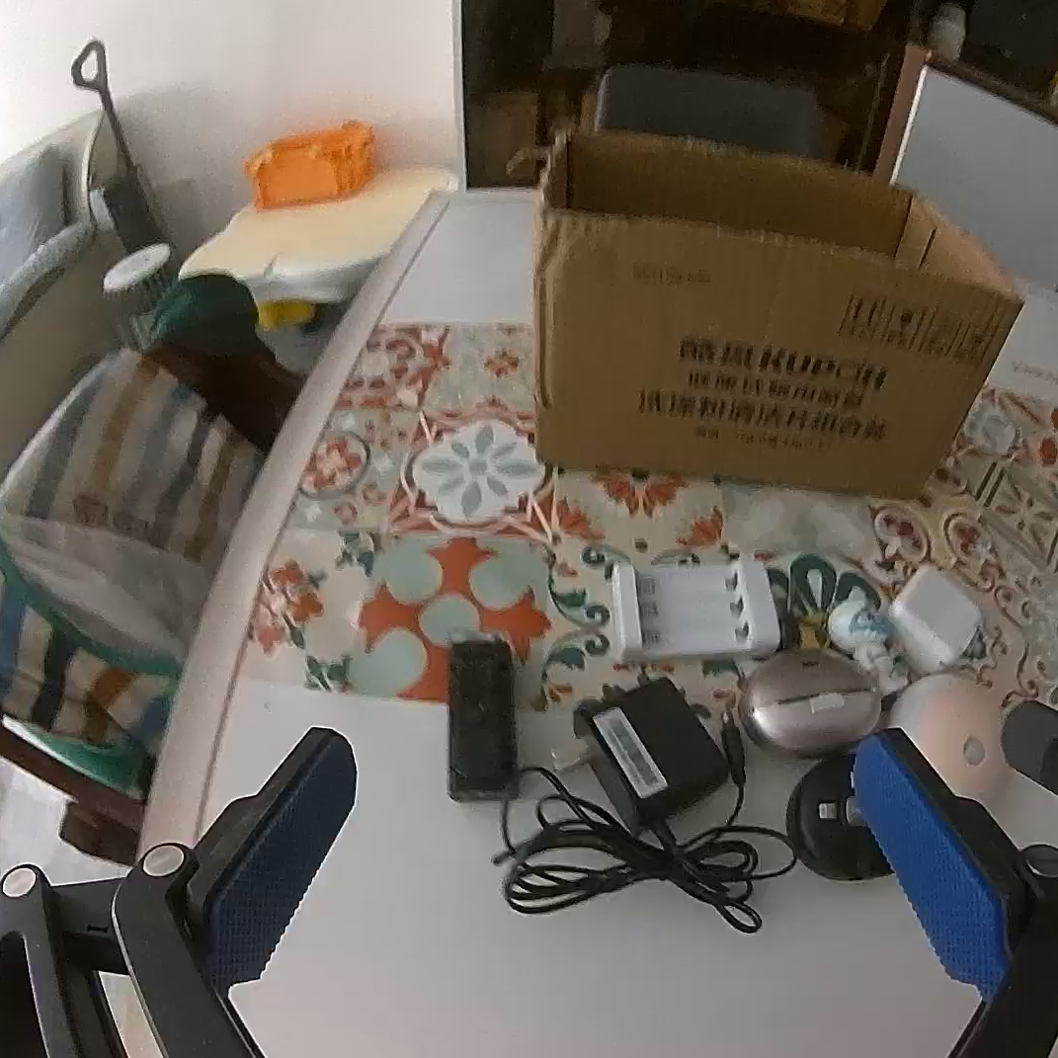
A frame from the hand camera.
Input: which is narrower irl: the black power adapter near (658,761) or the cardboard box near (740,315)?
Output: The black power adapter
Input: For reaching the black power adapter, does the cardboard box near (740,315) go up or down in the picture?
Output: Down
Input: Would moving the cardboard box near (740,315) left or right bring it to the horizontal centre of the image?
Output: Left
